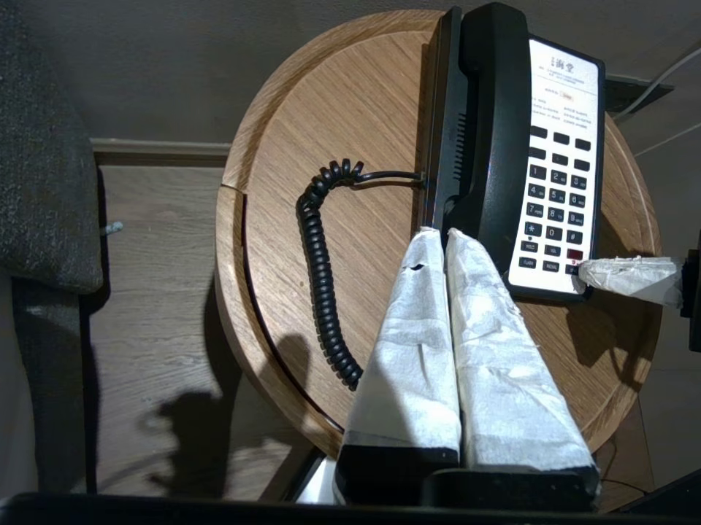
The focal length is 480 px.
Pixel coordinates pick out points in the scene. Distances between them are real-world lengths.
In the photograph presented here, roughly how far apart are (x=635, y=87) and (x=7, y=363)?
0.913 m

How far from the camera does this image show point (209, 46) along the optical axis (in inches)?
22.82

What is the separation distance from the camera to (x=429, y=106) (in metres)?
0.369

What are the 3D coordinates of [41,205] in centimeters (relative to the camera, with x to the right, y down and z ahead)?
(-29.1, -5.4, 48.4)

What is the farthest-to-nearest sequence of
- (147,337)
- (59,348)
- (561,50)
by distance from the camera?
(147,337) → (59,348) → (561,50)

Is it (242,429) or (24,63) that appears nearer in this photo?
(24,63)

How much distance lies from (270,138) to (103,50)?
1.110 ft

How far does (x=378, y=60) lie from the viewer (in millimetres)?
397

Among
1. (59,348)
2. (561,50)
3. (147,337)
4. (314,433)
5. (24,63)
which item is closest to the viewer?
(314,433)

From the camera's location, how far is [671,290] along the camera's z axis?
310 mm

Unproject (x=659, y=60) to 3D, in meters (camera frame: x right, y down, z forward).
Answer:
(0.467, -0.306, 0.676)

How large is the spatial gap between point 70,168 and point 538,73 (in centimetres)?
54.1

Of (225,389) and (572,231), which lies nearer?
(572,231)

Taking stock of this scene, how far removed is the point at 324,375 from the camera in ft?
1.106

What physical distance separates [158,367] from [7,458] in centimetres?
42.9

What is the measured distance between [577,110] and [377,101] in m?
0.166

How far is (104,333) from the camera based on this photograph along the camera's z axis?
86.0 centimetres

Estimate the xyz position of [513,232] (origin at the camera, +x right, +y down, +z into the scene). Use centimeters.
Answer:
(11.3, -2.1, 32.0)

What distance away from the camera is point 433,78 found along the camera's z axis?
37.1 cm

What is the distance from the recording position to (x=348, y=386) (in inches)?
13.21

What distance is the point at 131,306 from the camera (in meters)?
0.876

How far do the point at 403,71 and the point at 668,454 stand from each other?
1122 millimetres
